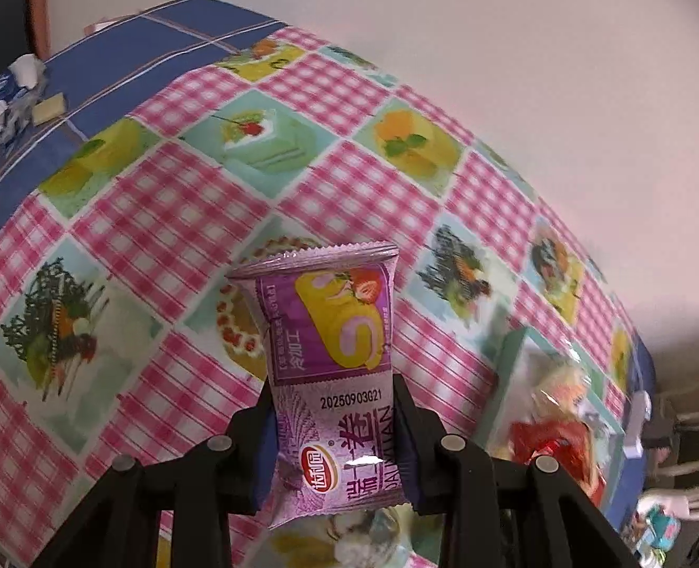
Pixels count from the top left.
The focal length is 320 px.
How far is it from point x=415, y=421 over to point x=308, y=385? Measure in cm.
approx. 3.3 cm
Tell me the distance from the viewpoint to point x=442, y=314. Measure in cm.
approx. 27.3 cm
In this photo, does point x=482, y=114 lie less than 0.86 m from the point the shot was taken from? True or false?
true
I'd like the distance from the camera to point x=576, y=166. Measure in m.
approx. 0.345 m
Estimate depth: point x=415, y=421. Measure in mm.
approx. 85 mm
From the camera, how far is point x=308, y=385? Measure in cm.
approx. 8.9 cm
